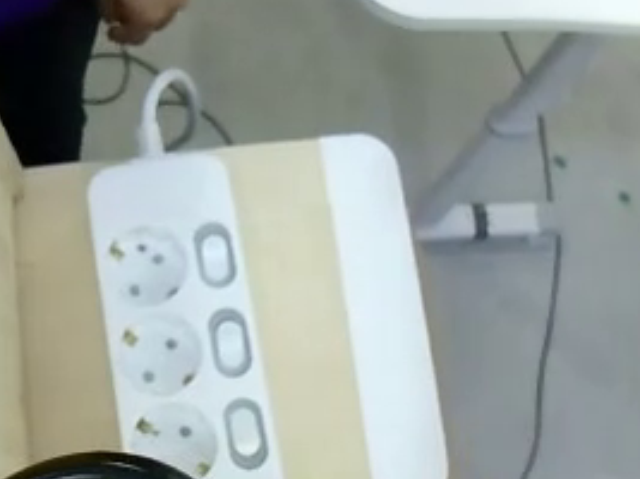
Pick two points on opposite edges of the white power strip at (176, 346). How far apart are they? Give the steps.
Actual size ~ 6.8 cm
Opposite edges: (111, 358), (258, 332)
Size in the image = sqrt((258 - 111)**2 + (358 - 332)**2) = 149 px
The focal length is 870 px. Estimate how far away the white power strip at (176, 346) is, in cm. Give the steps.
Distance from the camera = focal length * actual size / size in the image = 870 * 6.8 / 149 = 39.7 cm
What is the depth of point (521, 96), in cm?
92.5
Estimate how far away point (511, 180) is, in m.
1.47
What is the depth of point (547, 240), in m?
1.46
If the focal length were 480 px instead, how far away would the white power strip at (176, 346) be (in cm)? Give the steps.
Distance from the camera = focal length * actual size / size in the image = 480 * 6.8 / 149 = 21.9 cm
